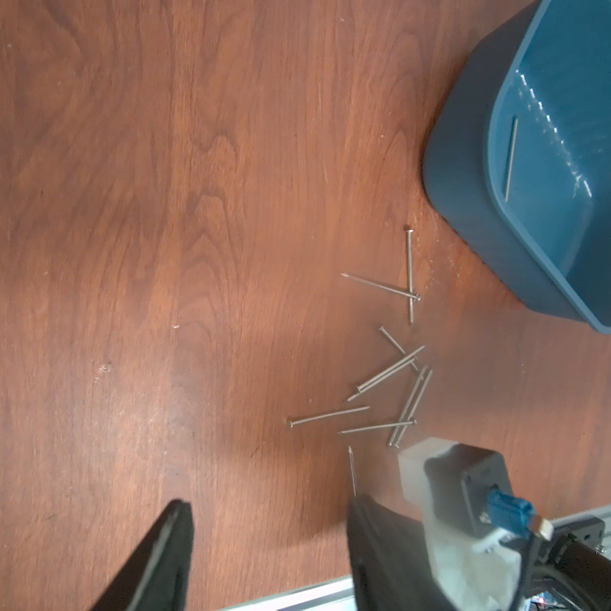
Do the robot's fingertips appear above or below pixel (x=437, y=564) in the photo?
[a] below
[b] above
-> [b]
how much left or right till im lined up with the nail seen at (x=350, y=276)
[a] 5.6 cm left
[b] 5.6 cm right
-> [b]
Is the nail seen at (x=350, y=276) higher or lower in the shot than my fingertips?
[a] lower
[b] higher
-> [b]
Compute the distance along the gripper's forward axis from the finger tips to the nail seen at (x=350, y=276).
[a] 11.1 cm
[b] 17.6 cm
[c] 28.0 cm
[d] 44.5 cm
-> [b]
